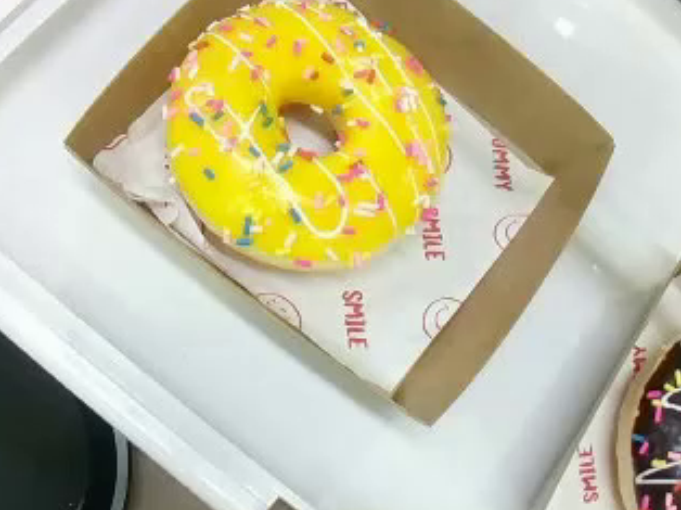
**Question:** Where would the cardboard box at (467, 57) land, bottom or top, once the image is given a quarter-turn counterclockwise?
**Answer:** top

**Question:** Say someone nudges the cardboard box at (467, 57) straight toward the middle of the picture. Would it slide right or left?
**Answer:** left

